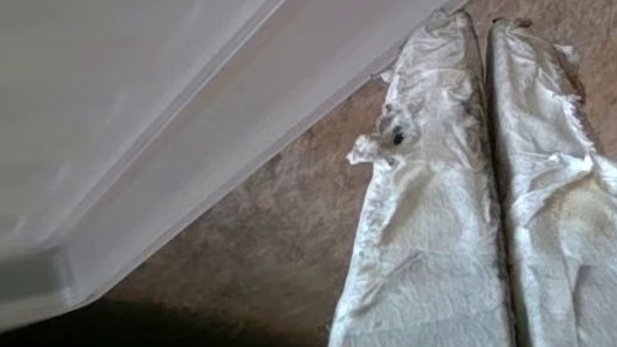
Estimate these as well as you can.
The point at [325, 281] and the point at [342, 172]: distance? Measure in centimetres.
10.6 cm
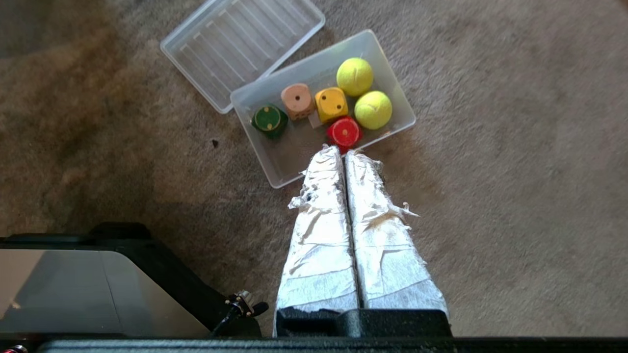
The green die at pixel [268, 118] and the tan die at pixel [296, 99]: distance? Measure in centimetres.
6.0 cm
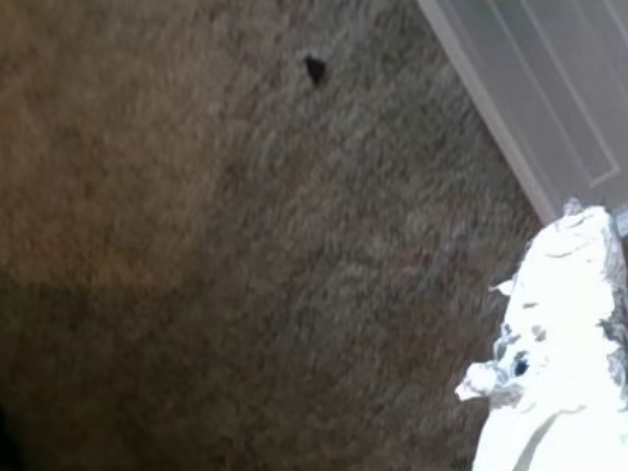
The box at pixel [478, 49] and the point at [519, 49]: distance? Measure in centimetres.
1.9 cm
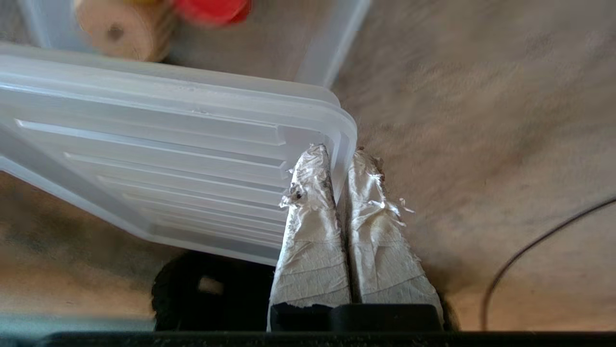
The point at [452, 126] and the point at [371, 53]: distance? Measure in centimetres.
13.2 cm
